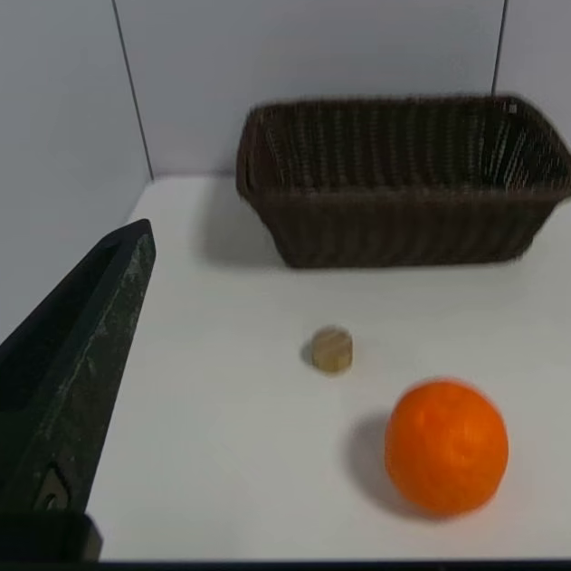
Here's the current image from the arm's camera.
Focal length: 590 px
What distance is the orange at (445, 447) from the camera at? Give it in mm.
=> Approximately 321 mm
Does the orange at (445, 447) measure less than 200 mm from side to side? Answer yes or no.
=> Yes
